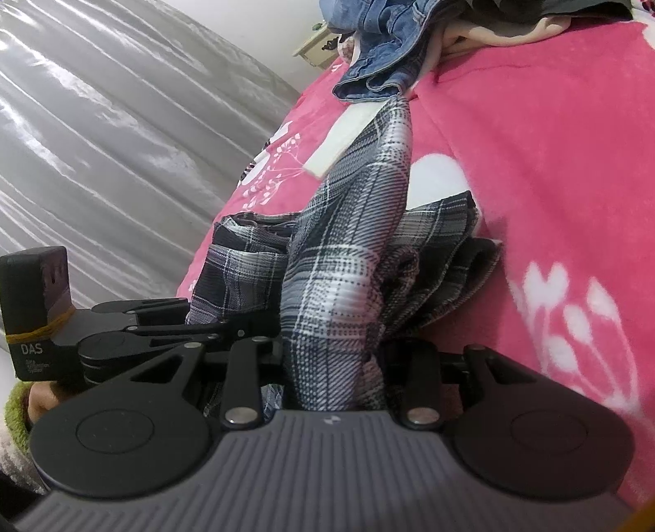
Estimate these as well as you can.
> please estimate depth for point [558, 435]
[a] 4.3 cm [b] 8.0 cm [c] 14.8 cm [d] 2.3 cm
a
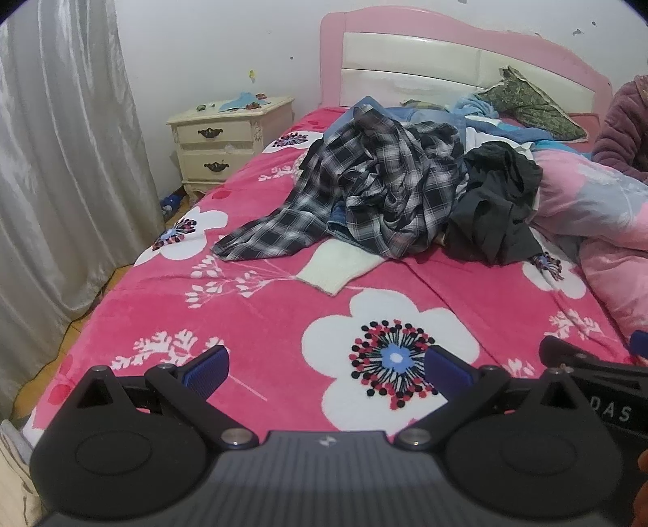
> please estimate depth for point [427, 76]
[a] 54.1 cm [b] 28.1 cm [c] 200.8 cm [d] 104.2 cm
d
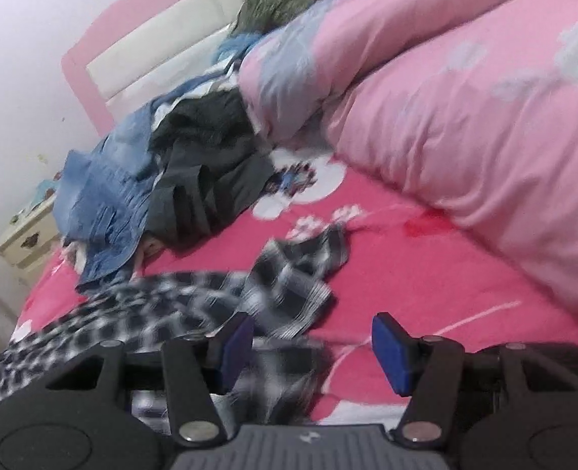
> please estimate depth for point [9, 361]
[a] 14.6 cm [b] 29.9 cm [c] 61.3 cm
c
